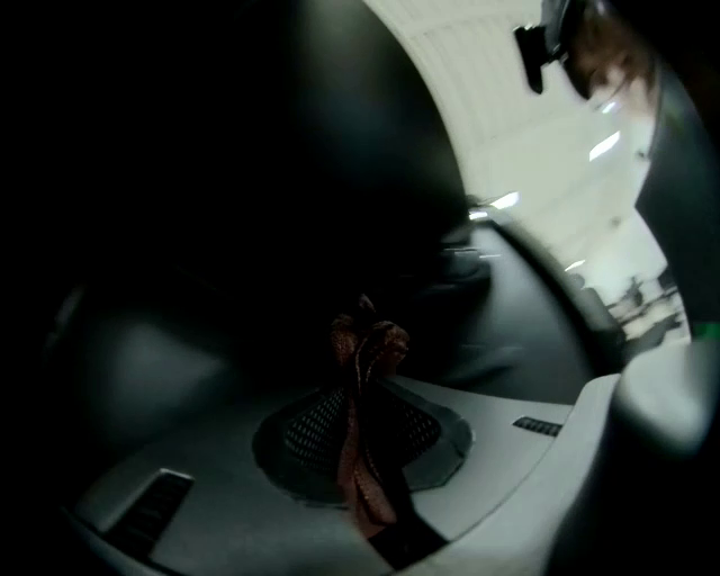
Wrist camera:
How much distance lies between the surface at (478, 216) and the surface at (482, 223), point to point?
1.2 centimetres
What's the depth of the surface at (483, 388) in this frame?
10.4 centimetres
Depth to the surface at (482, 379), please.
10.8 centimetres
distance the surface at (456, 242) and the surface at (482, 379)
14.3 centimetres
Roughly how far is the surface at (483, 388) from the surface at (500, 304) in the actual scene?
7.6 centimetres
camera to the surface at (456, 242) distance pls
17.7 centimetres
